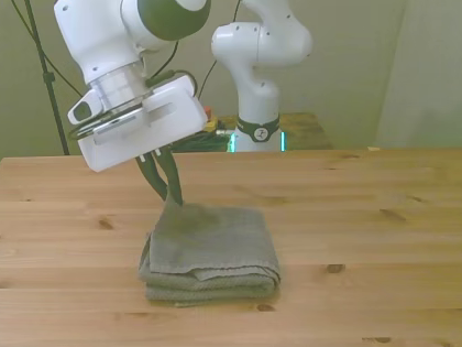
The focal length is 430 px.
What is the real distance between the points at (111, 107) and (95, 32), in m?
0.10
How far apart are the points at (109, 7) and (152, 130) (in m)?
0.18
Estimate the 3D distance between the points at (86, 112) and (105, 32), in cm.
11.7
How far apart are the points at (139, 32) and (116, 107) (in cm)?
11.1
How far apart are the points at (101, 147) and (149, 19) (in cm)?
20.1
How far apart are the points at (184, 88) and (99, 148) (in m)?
0.16
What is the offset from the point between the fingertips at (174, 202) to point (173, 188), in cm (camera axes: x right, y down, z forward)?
-0.1, -2.1, -2.0
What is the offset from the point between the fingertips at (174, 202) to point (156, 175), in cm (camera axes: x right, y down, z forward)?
-2.6, -4.1, -2.2
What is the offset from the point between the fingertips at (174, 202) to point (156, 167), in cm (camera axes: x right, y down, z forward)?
-2.7, -5.4, -1.4
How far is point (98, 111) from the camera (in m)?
0.62
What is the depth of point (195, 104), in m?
0.61
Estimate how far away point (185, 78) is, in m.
0.61
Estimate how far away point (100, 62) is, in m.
0.59
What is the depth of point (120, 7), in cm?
62.8
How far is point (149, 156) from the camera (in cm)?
66.1
